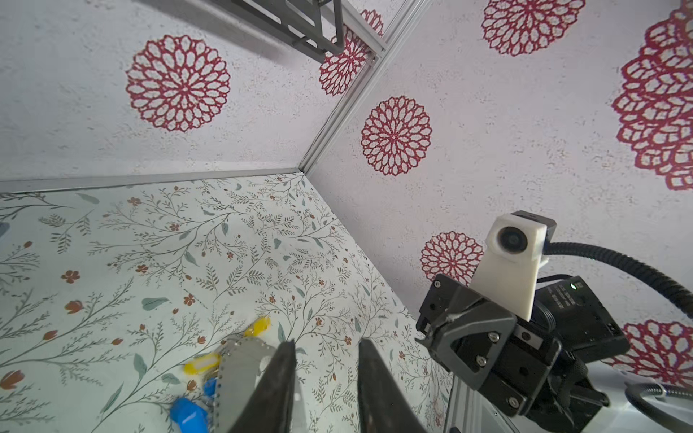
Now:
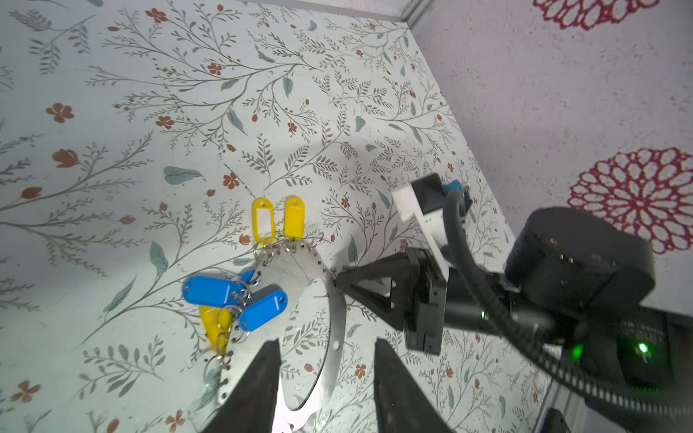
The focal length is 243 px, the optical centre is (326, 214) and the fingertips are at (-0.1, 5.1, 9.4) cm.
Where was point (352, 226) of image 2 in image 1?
[278, 315]
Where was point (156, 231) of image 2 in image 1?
[138, 346]
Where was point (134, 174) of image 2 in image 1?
[121, 308]
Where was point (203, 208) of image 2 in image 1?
[170, 323]
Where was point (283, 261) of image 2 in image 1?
[236, 349]
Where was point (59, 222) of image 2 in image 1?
[69, 352]
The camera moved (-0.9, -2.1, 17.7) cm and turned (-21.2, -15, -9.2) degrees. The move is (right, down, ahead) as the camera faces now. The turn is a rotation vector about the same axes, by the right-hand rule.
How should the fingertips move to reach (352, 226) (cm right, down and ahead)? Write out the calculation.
Match in image 1: (278, 315)
Lens distortion: small, but non-square pixels can throw off triangulation
Depth: about 31.4 cm
Right of the camera = (x - centre x) * depth / focal length = (352 - 326) * 31.4 / 243 = 3.4 cm
Down from the camera = (y - centre y) * depth / focal length = (226 - 214) * 31.4 / 243 = 1.6 cm
From the fingertips = (right, down, depth) - fingertips = (3.4, 1.6, 31.4) - (-0.1, 5.1, 9.4) = (3.5, -3.5, 22.0) cm
Is that point where the fingertips would close? no
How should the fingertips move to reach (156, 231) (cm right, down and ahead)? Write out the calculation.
Match in image 1: (138, 346)
Lens distortion: small
Corrected for the turn = (138, 346) rotated by (21.2, 15, 9.2) degrees = (228, 216)
Shift in x = 228 - 156 = 72 px
Pixels from centre = 228 - 326 = -98 px
Depth = (focal length * move right - pixels from centre * move ahead) / shift = (243 * (-0.9) - (-98) * 17.7) / 72 = (-218.7 - (-1734.6)) / 72 = 1515.9 / 72 = 21.1 cm
Right of the camera: about -14.6 cm
Down from the camera: about 1.4 cm
From the fingertips = (right, down, depth) - fingertips = (-14.6, 1.4, 21.1) - (-0.1, 5.1, 9.4) = (-14.5, -3.7, 11.7) cm
Is that point where the fingertips would close? no
